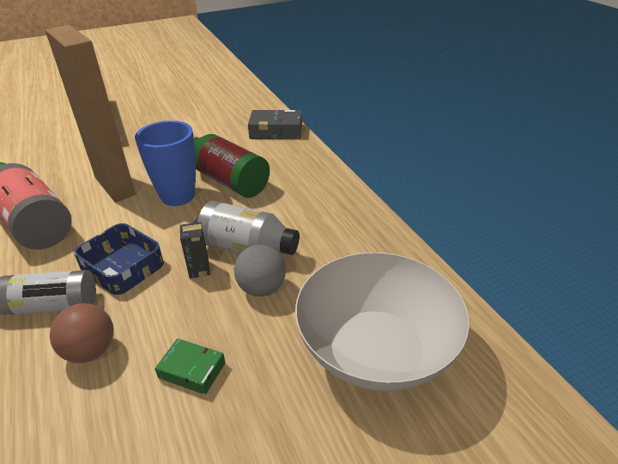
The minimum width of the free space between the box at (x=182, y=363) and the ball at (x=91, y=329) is 5.5 cm.
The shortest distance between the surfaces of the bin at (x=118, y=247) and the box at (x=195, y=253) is 3.1 cm.
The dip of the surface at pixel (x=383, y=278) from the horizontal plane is 57°.
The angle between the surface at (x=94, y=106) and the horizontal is 90°.
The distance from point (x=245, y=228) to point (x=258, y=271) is 7.4 cm.
